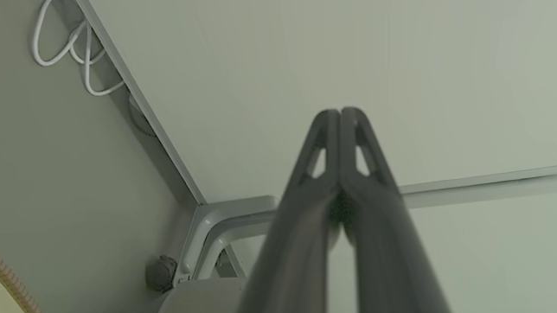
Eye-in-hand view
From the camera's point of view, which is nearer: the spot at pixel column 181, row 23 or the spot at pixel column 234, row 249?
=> the spot at pixel column 181, row 23
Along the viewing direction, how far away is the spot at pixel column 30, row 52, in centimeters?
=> around 70.0cm
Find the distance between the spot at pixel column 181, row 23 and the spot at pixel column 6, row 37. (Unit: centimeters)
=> around 24.4cm
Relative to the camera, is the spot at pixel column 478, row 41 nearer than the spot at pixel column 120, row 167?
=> yes
